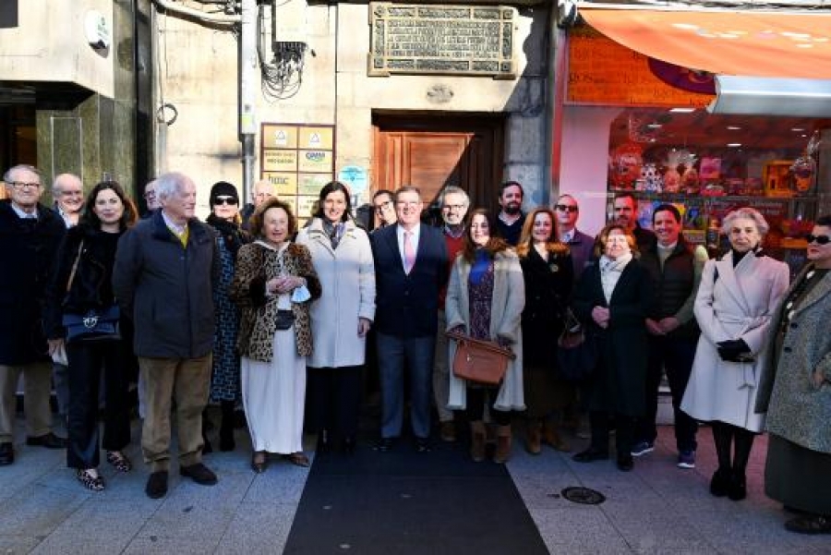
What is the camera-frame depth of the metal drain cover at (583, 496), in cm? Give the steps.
Edge pixels: (560, 492), (606, 498)
Physical size across the view ≈ 28.6 cm
Apparent size = √((606 − 560)² + (498 − 492)²) = 46 px
Focal length ≈ 710 px
Depth = focal length × physical size / apparent size = 710 × 28.6 / 46 = 441.4 cm
